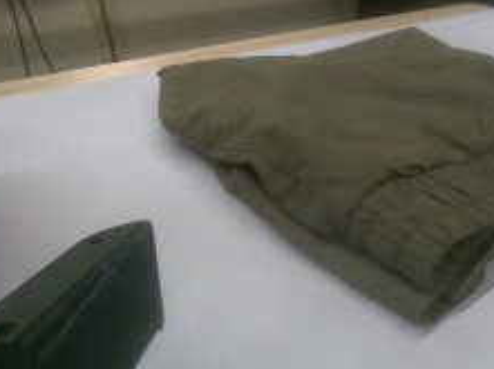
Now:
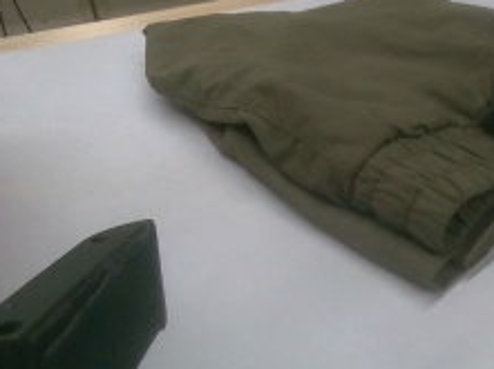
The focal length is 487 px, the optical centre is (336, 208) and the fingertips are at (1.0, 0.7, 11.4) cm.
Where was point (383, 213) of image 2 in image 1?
[376, 252]
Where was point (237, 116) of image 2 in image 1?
[242, 157]
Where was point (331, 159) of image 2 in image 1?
[328, 200]
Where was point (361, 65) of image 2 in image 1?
[360, 109]
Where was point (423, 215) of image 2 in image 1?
[412, 258]
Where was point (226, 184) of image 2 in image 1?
[231, 220]
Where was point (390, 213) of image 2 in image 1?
[382, 253]
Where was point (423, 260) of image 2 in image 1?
[413, 296]
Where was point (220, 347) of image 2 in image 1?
out of view
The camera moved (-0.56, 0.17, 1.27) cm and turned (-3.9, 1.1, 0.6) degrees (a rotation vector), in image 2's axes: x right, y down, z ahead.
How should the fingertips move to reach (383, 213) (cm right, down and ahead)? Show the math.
Same point in image 1: (376, 252)
Lens distortion: small
With the camera's turn undone = (376, 252) rotated by (3.9, -1.1, -0.6) degrees = (367, 218)
Disparity in x = 367 − 383 = -16 px
Pixels from centre = 367 − 336 = 31 px
Depth = (focal length × move right − pixels from centre × move ahead) ÷ disparity = (487 × (-0.56) − 31 × 1.27) ÷ (-16) = (-272.72 − 39.37) ÷ (-16) = -312.09 ÷ (-16) = 19.5 cm
Right of the camera = (x − centre x) × depth ÷ focal length = (383 − 336) × 19.5 ÷ 487 = 1.9 cm
Down from the camera = (y − centre y) × depth ÷ focal length = (213 − 208) × 19.5 ÷ 487 = 0.2 cm
Offset = (right, down, depth) − fingertips = (1.9, 0.2, 19.5) − (1.0, 0.7, 11.4) = (0.9, -0.5, 8.1) cm
Between the fingers? no
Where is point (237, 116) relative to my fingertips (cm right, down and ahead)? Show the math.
Same point in image 1: (242, 157)
Lens distortion: small
With the camera's turn undone = (242, 157) rotated by (3.9, -1.1, -0.6) degrees = (231, 124)
Disparity in y = 124 − 116 = 8 px, too small to triangulate
Depth by eye ≈ 24.7 cm
Right of the camera = (x − centre x) × depth ÷ focal length = (237 − 336) × 24.7 ÷ 487 = -5.0 cm
Down from the camera = (y − centre y) × depth ÷ focal length = (116 − 208) × 24.7 ÷ 487 = -4.7 cm
Offset = (right, down, depth) − fingertips = (-5.0, -4.7, 24.7) − (1.0, 0.7, 11.4) = (-6.0, -5.4, 13.3) cm
Between the fingers? no
